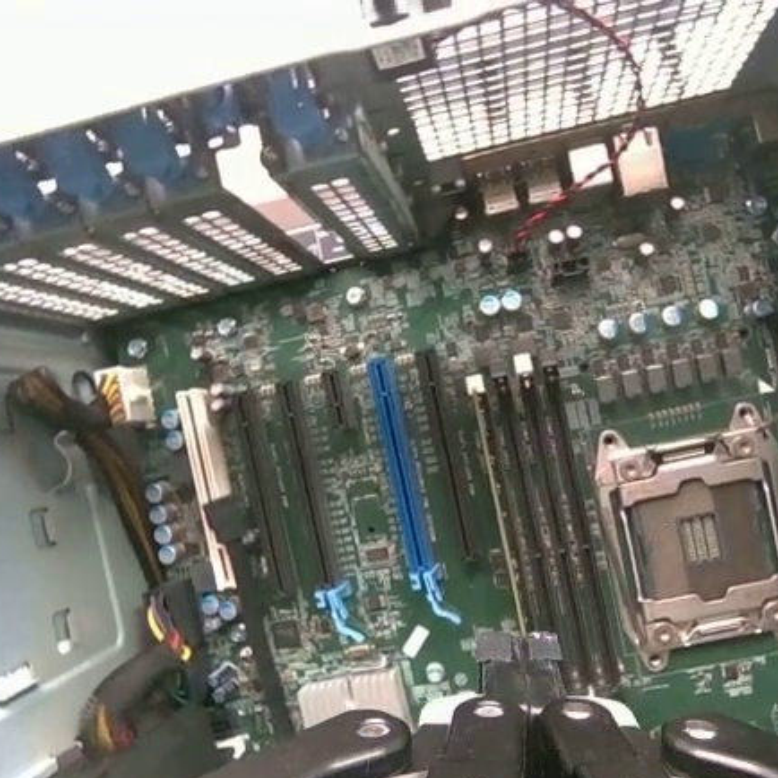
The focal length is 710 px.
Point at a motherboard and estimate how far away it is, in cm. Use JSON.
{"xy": [615, 431], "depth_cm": 29.9}
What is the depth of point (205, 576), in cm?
31.2
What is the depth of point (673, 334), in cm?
29.5
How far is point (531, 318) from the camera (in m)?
0.300
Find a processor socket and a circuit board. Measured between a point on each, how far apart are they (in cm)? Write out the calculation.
Processor socket: pixel (700, 533), depth ~ 29.5 cm
Circuit board: pixel (576, 303), depth ~ 29.9 cm
Offset in the image plane ~ 10.9 cm
Depth offset = 29.9 - 29.5 = 0.4 cm
Distance = sqrt(offset in the image plane**2 + depth offset**2) = sqrt(10.9**2 + 0.4**2) = 10.9 cm
